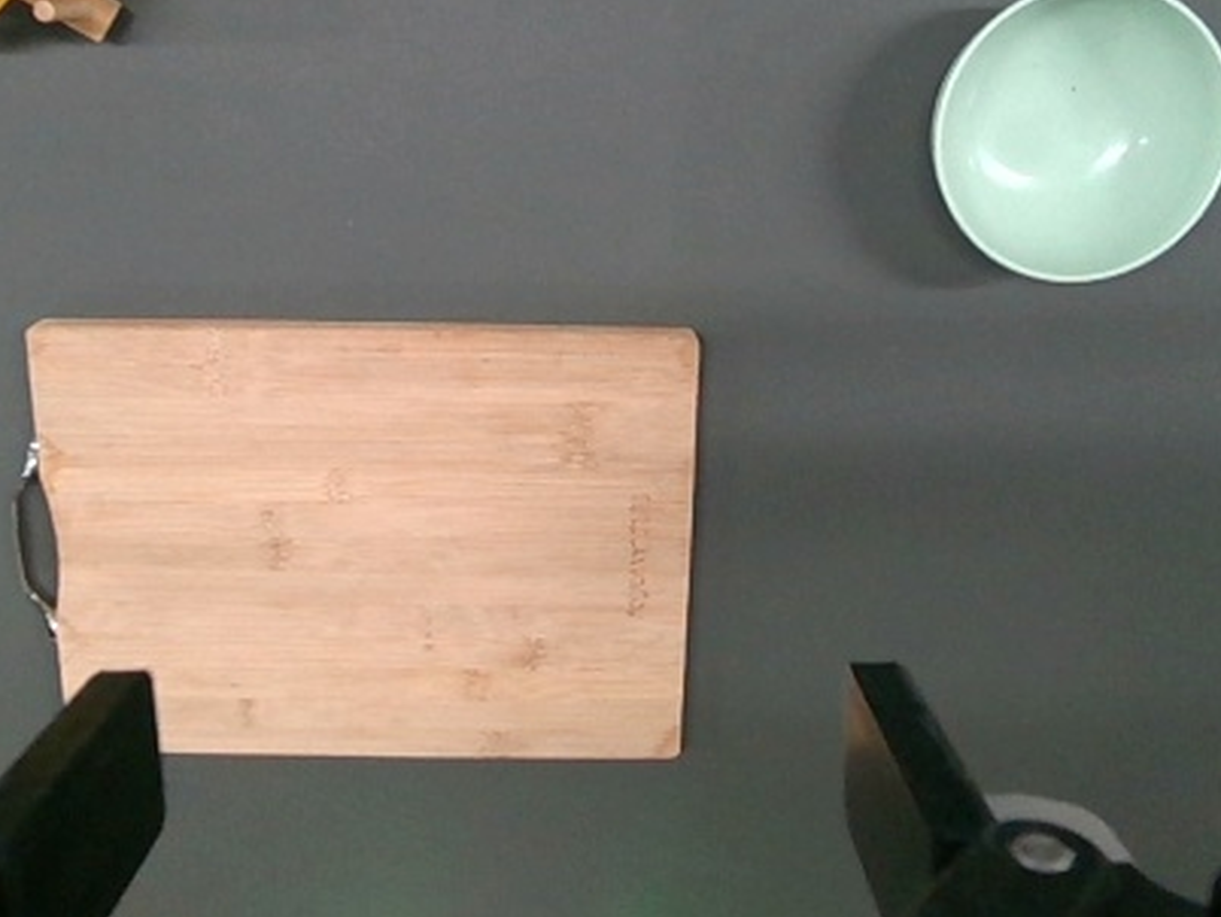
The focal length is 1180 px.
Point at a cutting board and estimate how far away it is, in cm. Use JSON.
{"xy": [365, 542], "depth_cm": 60.5}
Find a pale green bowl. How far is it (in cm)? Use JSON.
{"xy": [1088, 110], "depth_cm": 55.8}
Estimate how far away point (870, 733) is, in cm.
13.6
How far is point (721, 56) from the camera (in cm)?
56.2
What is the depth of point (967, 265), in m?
0.588
